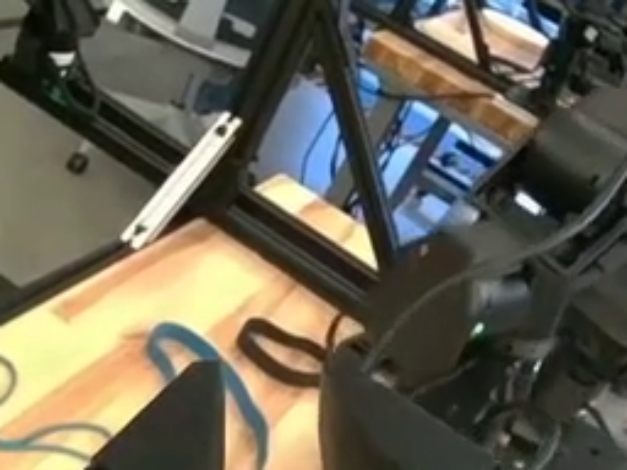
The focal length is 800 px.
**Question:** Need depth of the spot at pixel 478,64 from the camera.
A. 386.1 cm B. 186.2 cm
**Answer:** B.

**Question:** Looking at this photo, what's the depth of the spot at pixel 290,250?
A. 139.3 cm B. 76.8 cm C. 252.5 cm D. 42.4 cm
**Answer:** B.

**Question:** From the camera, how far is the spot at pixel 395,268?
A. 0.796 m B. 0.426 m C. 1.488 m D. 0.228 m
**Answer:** B.

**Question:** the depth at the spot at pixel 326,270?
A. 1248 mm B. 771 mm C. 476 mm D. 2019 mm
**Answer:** B.

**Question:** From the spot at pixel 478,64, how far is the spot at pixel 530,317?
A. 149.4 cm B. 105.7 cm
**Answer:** A.

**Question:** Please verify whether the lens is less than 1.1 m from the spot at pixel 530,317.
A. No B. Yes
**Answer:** B.

